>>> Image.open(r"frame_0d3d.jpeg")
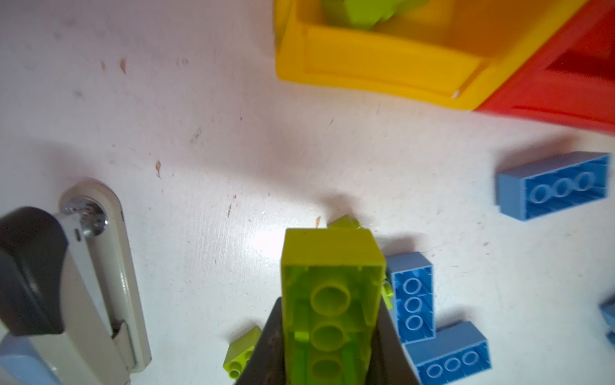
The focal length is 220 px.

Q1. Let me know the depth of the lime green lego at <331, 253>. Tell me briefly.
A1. Close to 2.7 in.

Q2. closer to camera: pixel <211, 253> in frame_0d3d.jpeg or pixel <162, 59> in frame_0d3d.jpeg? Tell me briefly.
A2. It looks like pixel <162, 59> in frame_0d3d.jpeg is nearer.

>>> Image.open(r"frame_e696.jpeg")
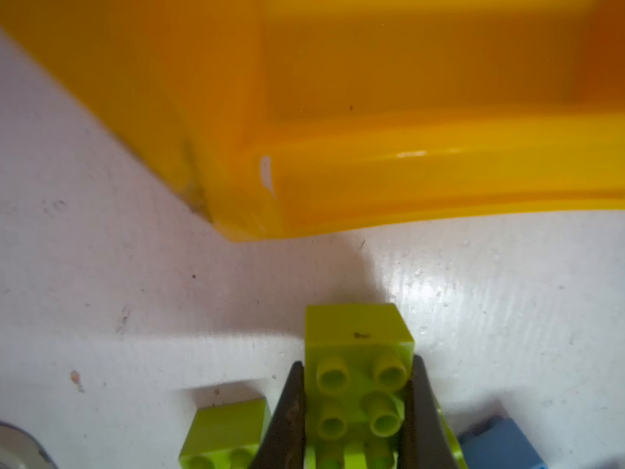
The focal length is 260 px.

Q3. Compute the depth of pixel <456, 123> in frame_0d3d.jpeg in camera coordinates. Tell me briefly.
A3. 6.3 in, roughly.

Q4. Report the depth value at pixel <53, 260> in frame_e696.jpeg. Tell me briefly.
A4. 3.9 in.

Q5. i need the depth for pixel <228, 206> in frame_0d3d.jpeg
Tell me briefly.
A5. That's 6.4 in.

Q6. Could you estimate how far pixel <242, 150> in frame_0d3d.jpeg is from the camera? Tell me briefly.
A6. I'd estimate 6.1 in.

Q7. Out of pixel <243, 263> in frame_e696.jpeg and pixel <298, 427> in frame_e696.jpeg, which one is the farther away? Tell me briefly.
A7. Pixel <243, 263> in frame_e696.jpeg is deeper.

